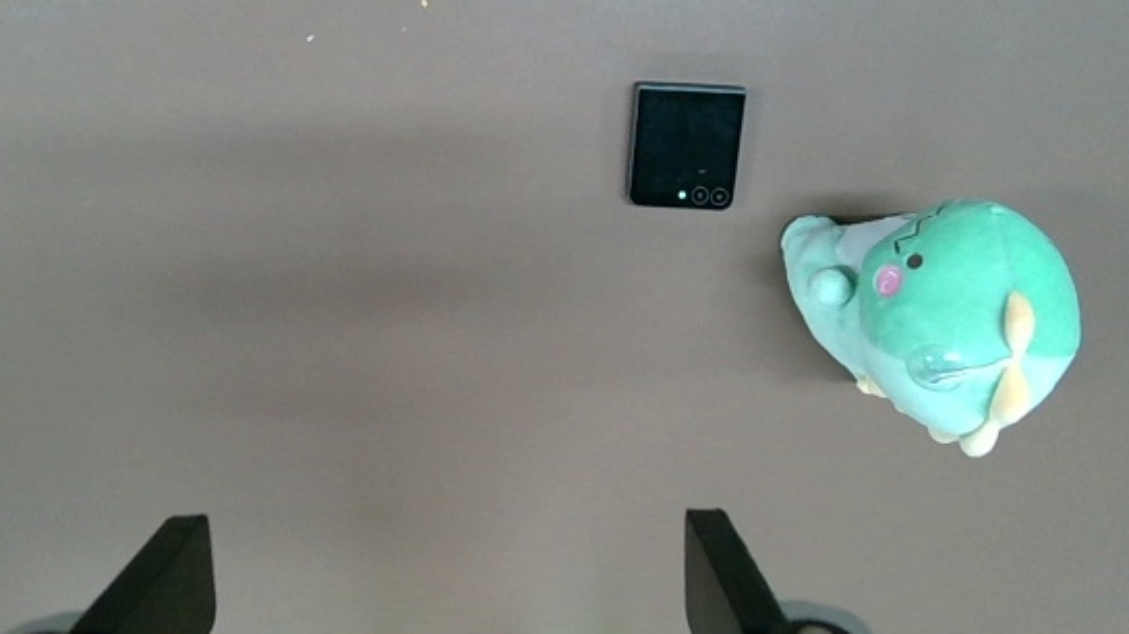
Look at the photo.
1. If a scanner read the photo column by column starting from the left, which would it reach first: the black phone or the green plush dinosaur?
The black phone.
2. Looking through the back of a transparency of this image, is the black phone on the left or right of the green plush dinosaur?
Right.
